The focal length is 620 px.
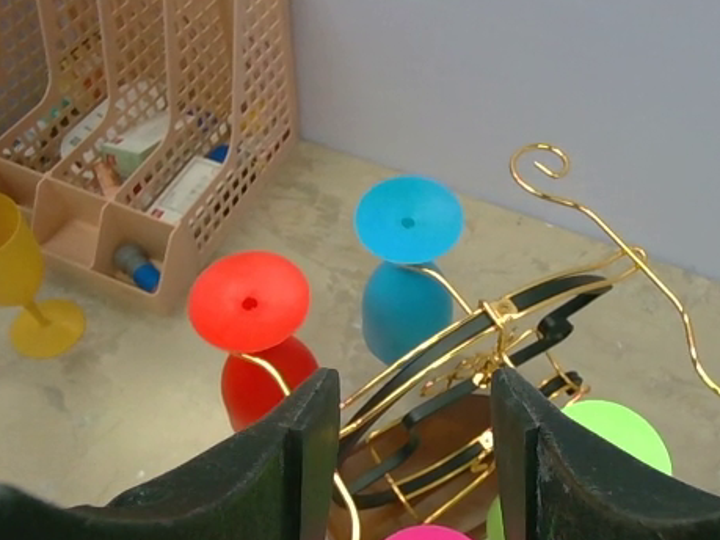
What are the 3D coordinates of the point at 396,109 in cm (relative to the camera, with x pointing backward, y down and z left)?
(-76.4, -19.5, -4.5)

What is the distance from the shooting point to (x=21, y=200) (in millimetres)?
742

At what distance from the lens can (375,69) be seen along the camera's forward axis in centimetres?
73.4

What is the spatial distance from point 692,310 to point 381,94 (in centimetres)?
45.6

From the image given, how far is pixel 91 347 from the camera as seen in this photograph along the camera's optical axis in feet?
2.206

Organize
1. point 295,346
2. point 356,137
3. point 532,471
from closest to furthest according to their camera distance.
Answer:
point 532,471
point 295,346
point 356,137

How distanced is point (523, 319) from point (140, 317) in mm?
473

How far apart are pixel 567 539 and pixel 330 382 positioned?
0.073 metres

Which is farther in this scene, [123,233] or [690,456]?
[123,233]

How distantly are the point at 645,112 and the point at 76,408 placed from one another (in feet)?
2.142

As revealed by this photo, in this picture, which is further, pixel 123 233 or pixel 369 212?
pixel 123 233

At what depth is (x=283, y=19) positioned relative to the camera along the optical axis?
71.7 cm

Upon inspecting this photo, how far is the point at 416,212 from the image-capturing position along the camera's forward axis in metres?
0.431

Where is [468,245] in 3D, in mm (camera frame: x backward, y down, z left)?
(-758, -30, -135)

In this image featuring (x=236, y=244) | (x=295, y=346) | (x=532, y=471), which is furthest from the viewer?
(x=236, y=244)

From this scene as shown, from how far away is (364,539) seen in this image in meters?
0.540

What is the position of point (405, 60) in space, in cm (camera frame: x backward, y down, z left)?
(-70.7, -23.4, -5.3)

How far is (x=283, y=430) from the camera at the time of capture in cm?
10.3

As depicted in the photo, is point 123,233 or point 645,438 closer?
point 645,438

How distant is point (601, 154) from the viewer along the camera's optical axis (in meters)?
0.681

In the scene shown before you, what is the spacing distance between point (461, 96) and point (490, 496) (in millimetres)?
438

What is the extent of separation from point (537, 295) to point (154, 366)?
1.449 ft

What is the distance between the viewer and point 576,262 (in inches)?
29.34
